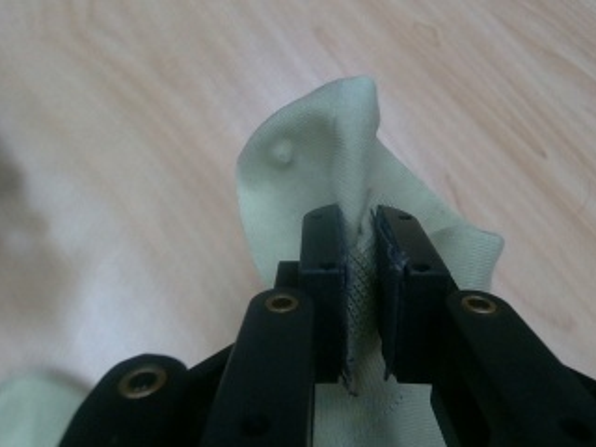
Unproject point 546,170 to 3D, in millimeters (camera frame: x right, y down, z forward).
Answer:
(141, -30, 222)

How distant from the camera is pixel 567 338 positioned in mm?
195

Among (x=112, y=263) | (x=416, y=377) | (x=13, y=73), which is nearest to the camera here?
(x=416, y=377)

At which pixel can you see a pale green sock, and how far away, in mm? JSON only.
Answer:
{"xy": [323, 148], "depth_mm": 128}

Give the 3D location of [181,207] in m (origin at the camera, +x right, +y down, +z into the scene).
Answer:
(-0.057, -0.008, 0.201)

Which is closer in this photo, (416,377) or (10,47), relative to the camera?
(416,377)

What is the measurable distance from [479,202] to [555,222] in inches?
1.74

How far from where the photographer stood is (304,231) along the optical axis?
92mm

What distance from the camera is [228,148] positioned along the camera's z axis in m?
0.211

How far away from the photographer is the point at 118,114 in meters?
0.213

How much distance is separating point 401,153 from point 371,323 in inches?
5.52

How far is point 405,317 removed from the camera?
7.7 cm

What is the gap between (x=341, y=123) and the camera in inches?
4.46

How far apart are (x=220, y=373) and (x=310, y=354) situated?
1.7 cm

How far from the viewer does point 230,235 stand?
0.198m

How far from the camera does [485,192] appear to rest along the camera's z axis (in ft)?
0.704

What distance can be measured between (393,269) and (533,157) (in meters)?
0.189

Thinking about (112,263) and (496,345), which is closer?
(496,345)
